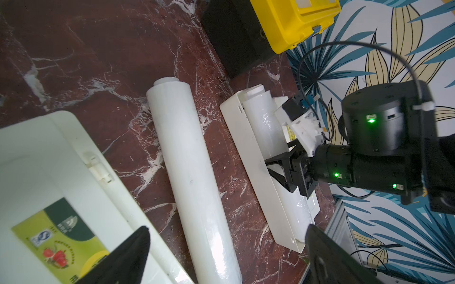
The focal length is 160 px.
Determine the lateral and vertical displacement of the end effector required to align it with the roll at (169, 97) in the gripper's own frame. left by 0.080 metres / up by 0.039 metres
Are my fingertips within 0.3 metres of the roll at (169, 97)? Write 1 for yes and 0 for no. 1
